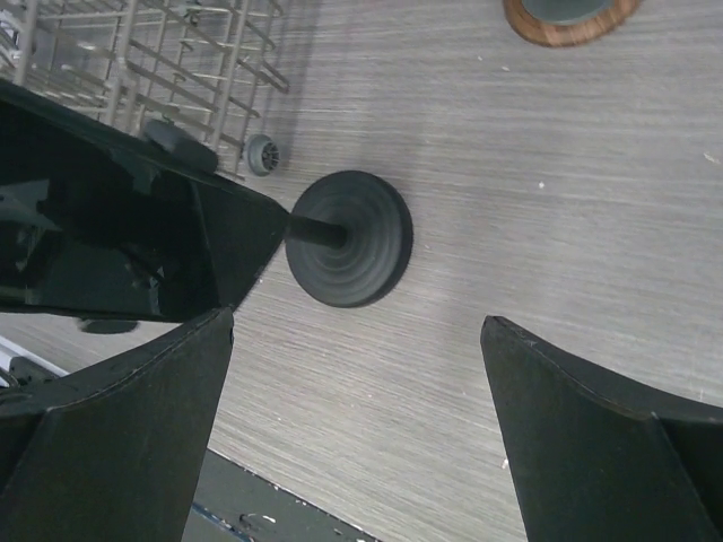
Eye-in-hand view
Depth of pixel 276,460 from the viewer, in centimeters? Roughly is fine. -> 39 centimeters
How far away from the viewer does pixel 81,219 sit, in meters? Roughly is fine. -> 0.16 meters
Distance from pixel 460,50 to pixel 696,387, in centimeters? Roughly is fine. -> 28 centimeters
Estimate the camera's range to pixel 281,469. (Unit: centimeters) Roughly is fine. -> 39 centimeters
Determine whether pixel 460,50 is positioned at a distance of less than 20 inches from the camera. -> yes
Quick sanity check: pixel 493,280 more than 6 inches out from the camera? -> yes
